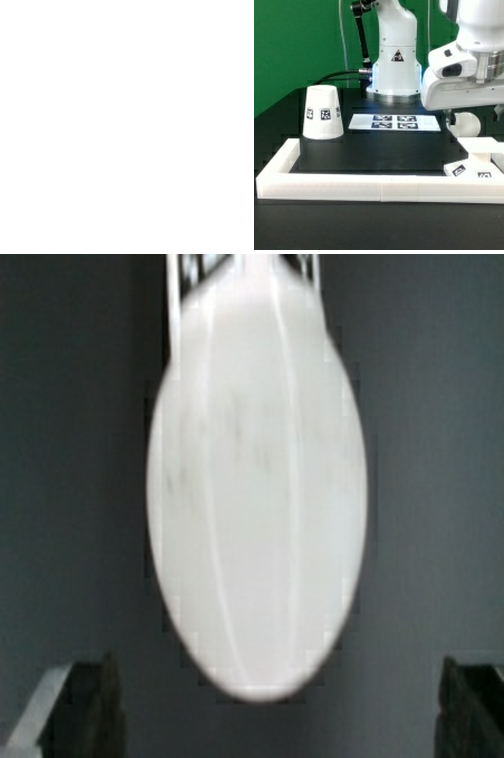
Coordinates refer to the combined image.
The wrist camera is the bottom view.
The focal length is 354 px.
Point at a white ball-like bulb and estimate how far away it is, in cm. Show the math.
Pixel: (255, 491)
Edge pixels: (147, 478), (365, 478)
Size in pixels = 365 − 147 = 218 px
Actual size ≈ 5.3 cm
Distance from the camera = focal length × actual size / size in pixels = 354 × 5.3 / 218 = 8.6 cm
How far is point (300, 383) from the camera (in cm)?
8.1
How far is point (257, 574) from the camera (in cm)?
8.0
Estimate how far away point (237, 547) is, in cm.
8.0
